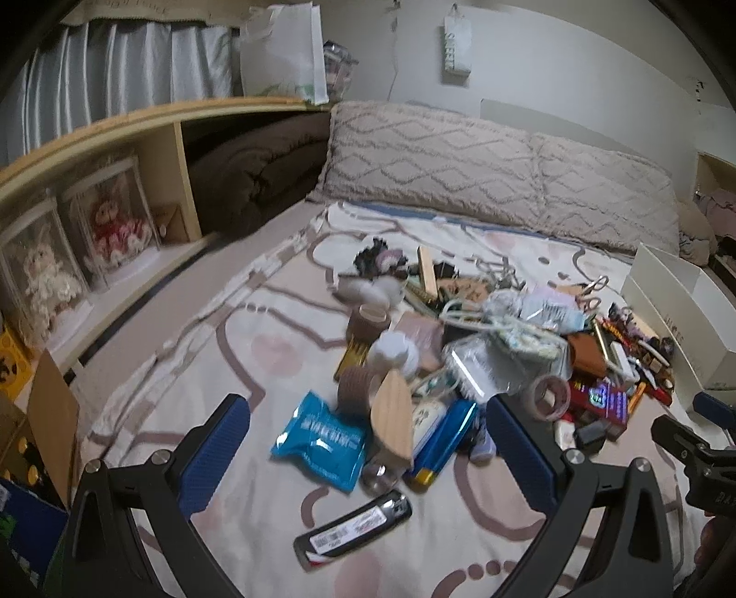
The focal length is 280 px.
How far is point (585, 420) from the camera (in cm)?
21.0
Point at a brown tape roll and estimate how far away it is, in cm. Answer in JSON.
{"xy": [369, 320], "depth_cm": 28.3}
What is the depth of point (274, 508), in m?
0.155
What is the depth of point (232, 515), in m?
0.146
